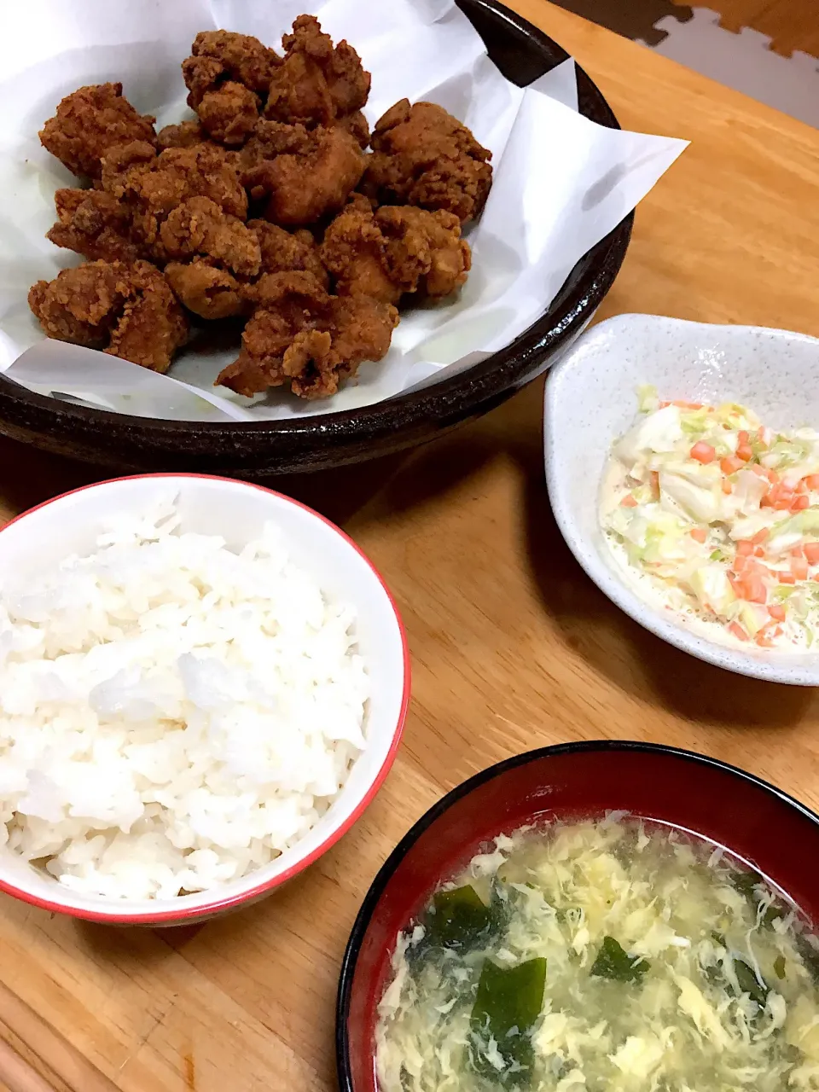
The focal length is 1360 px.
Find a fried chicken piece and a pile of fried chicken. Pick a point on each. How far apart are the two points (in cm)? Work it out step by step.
Fried chicken piece: at (306, 338), depth ≈ 45.4 cm
Pile of fried chicken: at (258, 212), depth ≈ 50.9 cm
Offset in the image plane ≈ 6.0 cm
Depth offset = 50.9 - 45.4 = 5.5 cm
Total distance = √(offset in the image plane² + depth offset²) = √(6.0² + 5.5²) = 8.1 cm
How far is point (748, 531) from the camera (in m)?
0.480
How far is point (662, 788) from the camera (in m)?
0.394
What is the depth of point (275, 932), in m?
0.401
